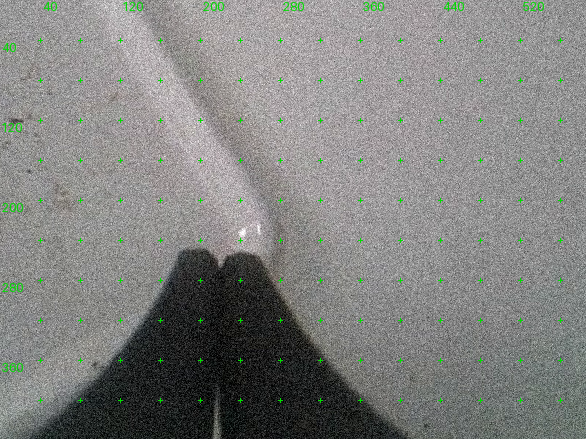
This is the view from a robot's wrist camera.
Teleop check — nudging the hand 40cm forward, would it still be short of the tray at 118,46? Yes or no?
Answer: No
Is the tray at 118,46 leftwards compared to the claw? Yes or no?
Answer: Yes
